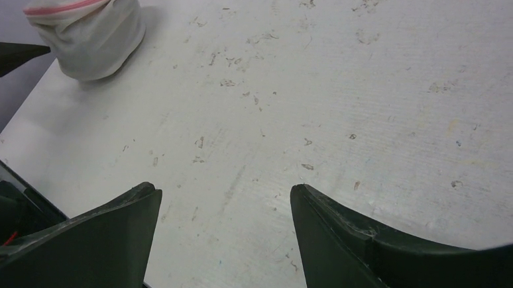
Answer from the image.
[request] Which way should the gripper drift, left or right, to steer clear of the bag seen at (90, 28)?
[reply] right
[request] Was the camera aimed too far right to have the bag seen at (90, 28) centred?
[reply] yes
